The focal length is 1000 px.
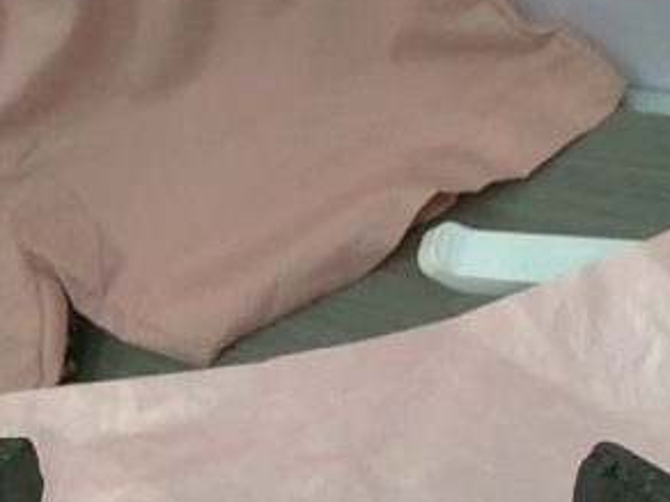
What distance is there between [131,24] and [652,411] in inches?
13.44

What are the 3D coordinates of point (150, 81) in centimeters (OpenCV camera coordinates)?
(-10.7, -9.7, 58.2)

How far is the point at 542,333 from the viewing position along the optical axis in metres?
0.504

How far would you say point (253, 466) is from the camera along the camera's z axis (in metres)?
0.522

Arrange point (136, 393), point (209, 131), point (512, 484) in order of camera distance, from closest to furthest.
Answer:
point (512, 484)
point (136, 393)
point (209, 131)

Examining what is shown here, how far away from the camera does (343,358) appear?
541 millimetres

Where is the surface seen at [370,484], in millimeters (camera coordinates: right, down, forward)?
(18, 119, 496)

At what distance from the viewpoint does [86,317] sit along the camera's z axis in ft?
1.998

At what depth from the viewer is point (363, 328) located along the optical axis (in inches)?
21.64

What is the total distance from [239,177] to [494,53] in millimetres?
164

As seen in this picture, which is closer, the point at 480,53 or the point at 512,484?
the point at 512,484

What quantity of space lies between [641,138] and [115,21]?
0.967 ft

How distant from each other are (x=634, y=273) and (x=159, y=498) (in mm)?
270

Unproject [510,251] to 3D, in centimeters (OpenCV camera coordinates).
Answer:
(9.1, 0.1, 52.2)

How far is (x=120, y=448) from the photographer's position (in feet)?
1.773

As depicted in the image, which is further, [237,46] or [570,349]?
[237,46]

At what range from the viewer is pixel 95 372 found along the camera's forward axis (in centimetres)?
59.2

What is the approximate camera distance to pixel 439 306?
0.540 meters

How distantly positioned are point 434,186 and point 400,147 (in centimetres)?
4.7

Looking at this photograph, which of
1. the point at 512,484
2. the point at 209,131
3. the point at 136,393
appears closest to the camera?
the point at 512,484

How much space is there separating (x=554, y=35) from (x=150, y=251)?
265mm

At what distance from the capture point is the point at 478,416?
49.6cm

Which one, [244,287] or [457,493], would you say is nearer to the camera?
[457,493]
